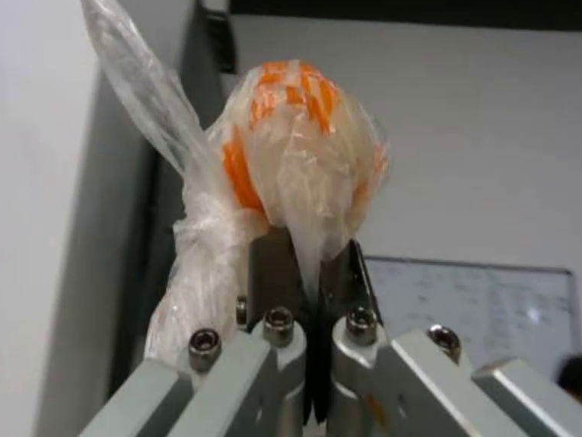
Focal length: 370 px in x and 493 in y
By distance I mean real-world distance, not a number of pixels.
From the point at (539, 333) to the point at (446, 113) it is 133.2 cm.
Looking through the camera, the point at (518, 138) is about 290.3 cm away.
The picture puts the point at (539, 333) at a depth of 263.2 cm.
The point at (23, 156) sits 75.5 cm from the camera.
From the viewpoint of this photo, the point at (5, 71) is 79.2 cm away.
Seen from the camera, the point at (13, 301) lies at a depth of 70.4 cm.
From the camera's viewpoint, the farther of the point at (446, 113) and the point at (90, 150) is the point at (446, 113).
